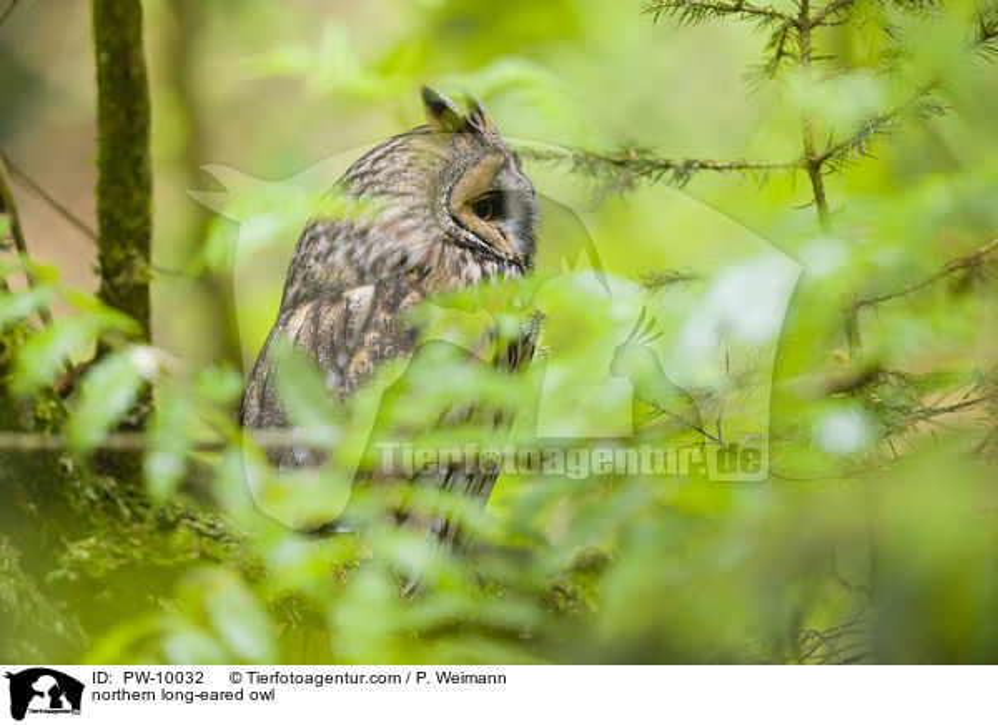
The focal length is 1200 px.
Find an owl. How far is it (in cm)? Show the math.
Pixel: (400, 263)
Endpoints: (280, 466), (486, 113)
Size in pixels = sqrt((486 - 280)^2 + (466 - 113)^2) = 409 px
Physical size ≈ 20.9 cm
Depth = focal length * physical size / size in pixels = 1200 * 20.9 / 409 = 61.3 cm
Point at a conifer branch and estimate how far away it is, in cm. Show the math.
Pixel: (646, 163)
Endpoints: (519, 150), (792, 167)
Size in pixels = sqrt((792 - 519)^2 + (167 - 150)^2) = 274 px
Physical size ≈ 12.8 cm
Depth = focal length * physical size / size in pixels = 1200 * 12.8 / 274 = 56.1 cm
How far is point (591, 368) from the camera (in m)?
0.507
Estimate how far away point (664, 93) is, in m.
0.757
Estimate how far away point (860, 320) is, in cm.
52.1
